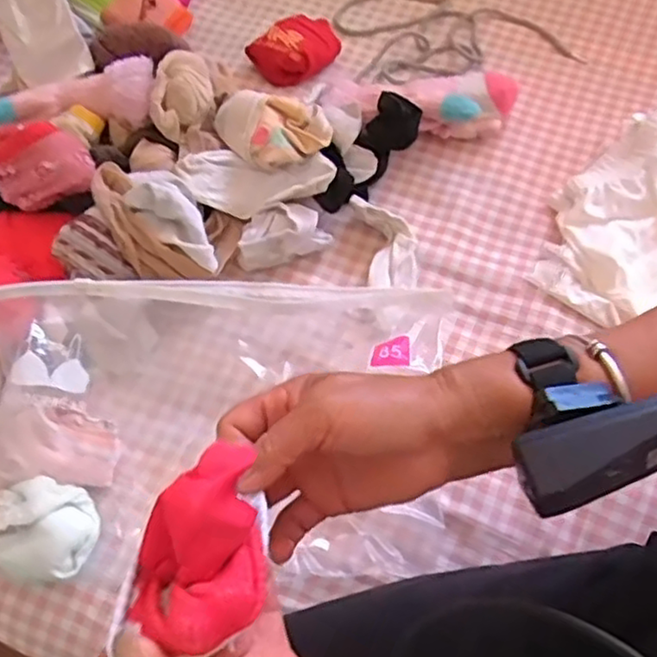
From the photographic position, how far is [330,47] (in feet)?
2.357

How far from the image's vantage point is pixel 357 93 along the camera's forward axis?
66.8 centimetres

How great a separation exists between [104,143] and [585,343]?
1.586 feet

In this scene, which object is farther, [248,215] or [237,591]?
[248,215]

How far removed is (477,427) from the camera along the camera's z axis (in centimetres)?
32.7

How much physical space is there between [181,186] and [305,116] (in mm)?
128

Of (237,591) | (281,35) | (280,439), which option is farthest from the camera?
(281,35)

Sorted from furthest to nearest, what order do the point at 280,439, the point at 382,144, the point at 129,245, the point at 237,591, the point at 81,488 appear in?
the point at 382,144
the point at 129,245
the point at 81,488
the point at 280,439
the point at 237,591

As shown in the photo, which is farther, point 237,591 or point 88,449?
point 88,449

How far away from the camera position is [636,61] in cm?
84.2

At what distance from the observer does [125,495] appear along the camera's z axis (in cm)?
51.5

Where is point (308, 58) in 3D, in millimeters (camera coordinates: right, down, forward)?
(-21, -282, 702)

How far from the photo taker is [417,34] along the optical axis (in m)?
0.744

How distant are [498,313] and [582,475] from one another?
0.319 meters

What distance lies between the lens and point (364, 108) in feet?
2.192

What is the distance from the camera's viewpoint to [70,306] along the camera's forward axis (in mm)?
537

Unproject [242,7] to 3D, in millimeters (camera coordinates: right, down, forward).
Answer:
(-102, -379, 792)

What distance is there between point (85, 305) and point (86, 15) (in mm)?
375

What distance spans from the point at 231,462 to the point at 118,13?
608mm

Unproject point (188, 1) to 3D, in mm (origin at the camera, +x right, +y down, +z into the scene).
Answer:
(-157, -368, 753)

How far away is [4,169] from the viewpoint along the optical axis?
577 millimetres

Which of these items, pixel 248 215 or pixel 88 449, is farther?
pixel 248 215

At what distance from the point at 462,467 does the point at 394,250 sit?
293 mm
